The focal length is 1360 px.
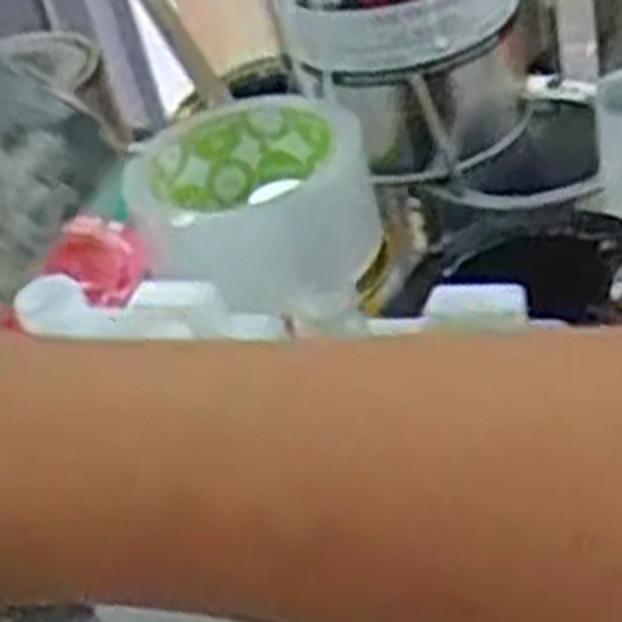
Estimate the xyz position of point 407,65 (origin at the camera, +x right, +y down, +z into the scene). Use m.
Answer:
(0.040, -0.101, 0.568)

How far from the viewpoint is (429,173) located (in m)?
0.600

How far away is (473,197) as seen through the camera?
0.595 meters

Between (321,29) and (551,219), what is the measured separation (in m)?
0.122

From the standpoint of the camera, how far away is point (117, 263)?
61.8 centimetres

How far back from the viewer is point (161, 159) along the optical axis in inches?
22.43

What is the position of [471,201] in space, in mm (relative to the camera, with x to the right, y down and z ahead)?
(70, -48, 597)

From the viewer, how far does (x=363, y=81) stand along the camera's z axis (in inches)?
22.43

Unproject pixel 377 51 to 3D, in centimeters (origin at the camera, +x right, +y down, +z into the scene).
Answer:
(2.7, -10.5, 56.0)

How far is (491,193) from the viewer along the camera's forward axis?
1.952ft

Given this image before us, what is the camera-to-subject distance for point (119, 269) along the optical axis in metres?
0.617

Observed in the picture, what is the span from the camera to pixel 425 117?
58.6 centimetres

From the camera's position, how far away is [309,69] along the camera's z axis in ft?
1.923
